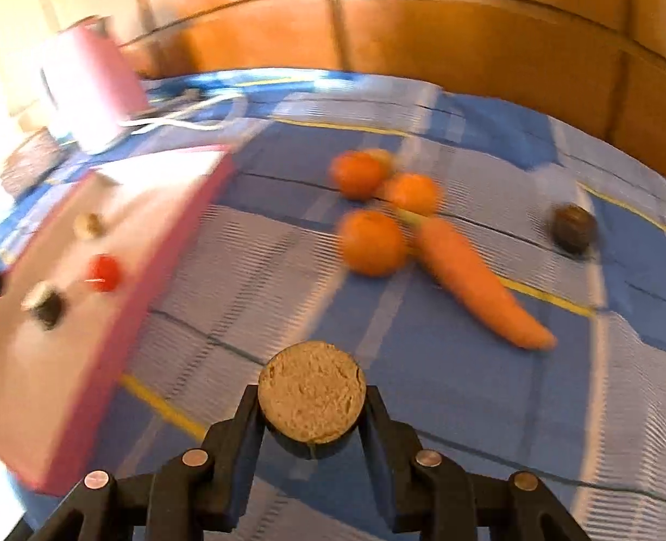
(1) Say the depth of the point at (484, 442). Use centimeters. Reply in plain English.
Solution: The photo places the point at (484, 442) at a depth of 12.7 centimetres.
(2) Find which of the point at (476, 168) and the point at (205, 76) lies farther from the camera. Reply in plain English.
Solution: Between the point at (476, 168) and the point at (205, 76), the more distant from the lens is the point at (205, 76).
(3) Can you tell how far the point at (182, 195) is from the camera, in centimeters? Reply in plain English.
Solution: The point at (182, 195) has a depth from the camera of 27.9 centimetres.
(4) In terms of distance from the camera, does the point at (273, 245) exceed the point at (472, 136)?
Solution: nope
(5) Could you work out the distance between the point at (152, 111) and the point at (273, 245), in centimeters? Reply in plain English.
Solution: The vector from the point at (152, 111) to the point at (273, 245) has a length of 44.5 centimetres.
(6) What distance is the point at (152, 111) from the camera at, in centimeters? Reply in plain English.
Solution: In this image, the depth of the point at (152, 111) is roughly 46.9 centimetres.
